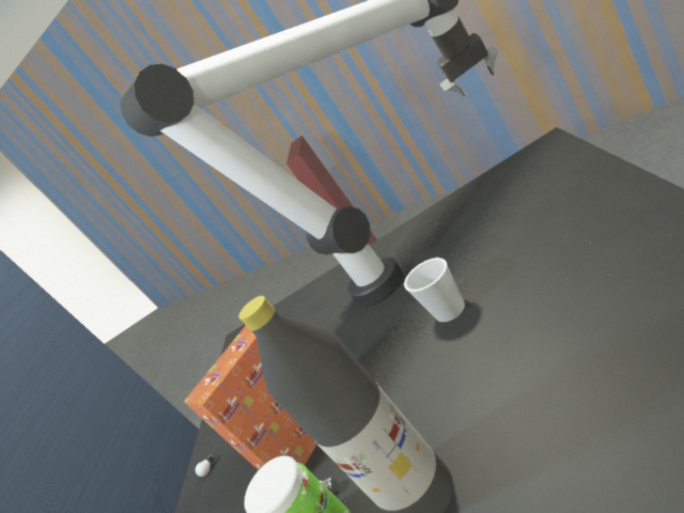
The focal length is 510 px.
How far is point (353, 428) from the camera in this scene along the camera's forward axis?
1.618ft

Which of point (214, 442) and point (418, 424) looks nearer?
point (418, 424)

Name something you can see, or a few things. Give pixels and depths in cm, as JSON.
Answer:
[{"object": "bottle", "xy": [347, 413], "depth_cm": 48.8}, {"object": "cup", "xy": [438, 293], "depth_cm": 77.9}]

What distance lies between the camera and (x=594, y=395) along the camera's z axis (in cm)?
55.7

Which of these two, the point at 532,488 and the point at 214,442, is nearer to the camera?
the point at 532,488

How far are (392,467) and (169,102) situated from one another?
58.8 cm

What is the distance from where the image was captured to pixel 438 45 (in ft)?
3.714

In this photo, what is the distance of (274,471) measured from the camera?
0.591m

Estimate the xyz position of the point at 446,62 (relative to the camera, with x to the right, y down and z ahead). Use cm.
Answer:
(23.7, -44.0, 115.5)

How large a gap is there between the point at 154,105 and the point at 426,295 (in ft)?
1.617

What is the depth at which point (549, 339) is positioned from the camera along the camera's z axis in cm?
65.8

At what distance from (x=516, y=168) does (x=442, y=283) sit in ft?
1.436

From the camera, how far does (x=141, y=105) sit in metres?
0.730

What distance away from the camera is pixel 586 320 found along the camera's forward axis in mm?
647

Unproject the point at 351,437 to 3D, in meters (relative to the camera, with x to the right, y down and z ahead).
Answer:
(0.009, 0.177, 0.496)

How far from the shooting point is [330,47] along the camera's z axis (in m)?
0.925

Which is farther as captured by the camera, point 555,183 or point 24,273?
point 24,273

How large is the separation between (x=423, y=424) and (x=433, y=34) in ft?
2.758
